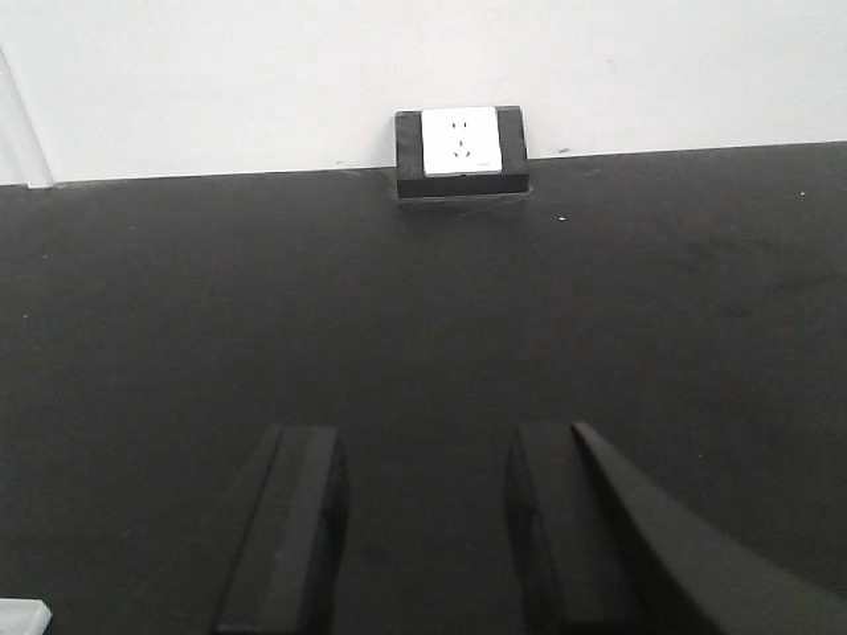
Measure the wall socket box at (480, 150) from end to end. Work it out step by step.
Physical size ≈ 14.6 cm
Edge pixels: (397, 155), (526, 148)
Apparent size = √((526 - 397)² + (155 - 148)²) = 129 px
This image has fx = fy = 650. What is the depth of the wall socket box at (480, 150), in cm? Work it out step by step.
Depth = focal length × physical size / apparent size = 650 × 14.6 / 129 = 73.6 cm
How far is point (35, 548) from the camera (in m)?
0.390
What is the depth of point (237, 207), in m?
0.738
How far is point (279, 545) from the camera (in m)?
0.083
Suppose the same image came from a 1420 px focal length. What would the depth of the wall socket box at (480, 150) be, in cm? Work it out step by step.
Depth = focal length × physical size / apparent size = 1420 × 14.6 / 129 = 160.7 cm
